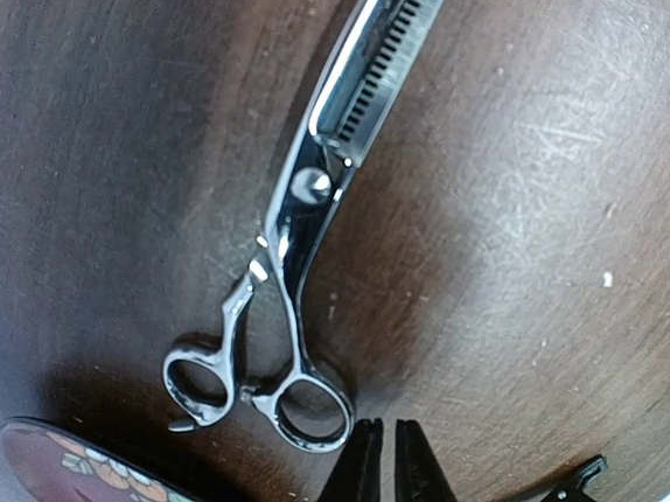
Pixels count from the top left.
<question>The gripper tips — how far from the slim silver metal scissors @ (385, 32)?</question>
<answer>0.094 meters</answer>
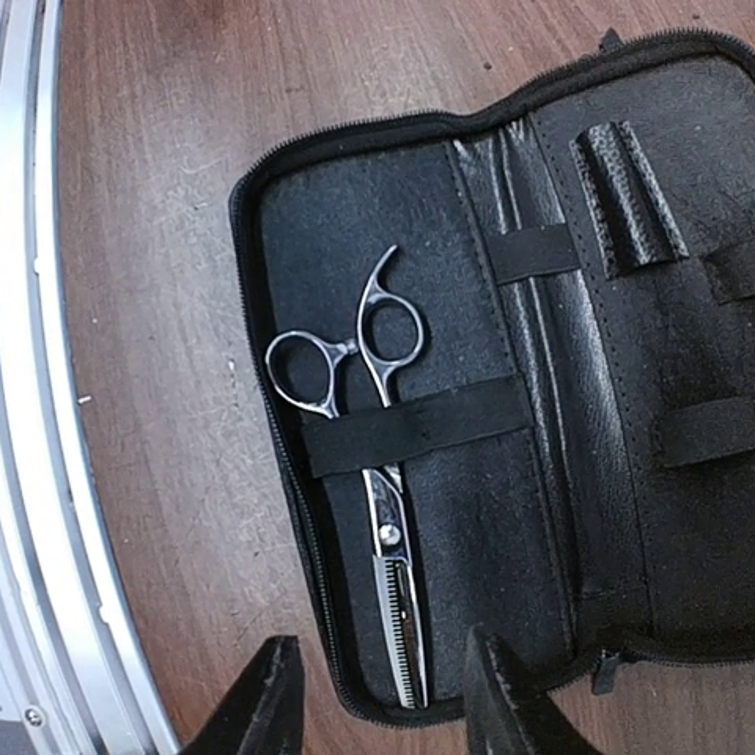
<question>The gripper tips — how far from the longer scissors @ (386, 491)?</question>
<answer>0.083 meters</answer>
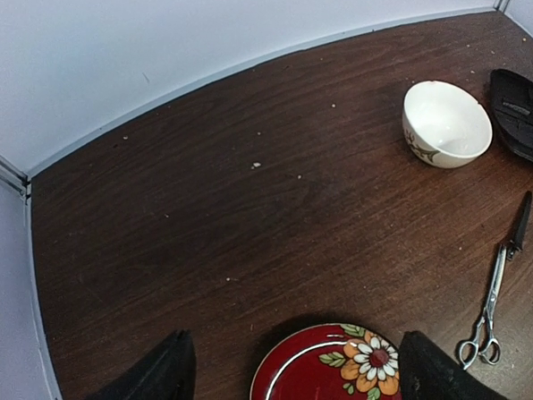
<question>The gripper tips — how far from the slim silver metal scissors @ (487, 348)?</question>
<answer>0.299 meters</answer>
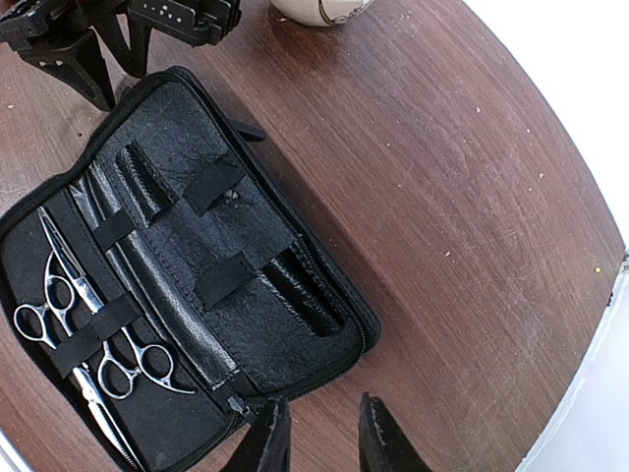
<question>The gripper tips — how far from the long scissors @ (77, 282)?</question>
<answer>0.186 meters</answer>
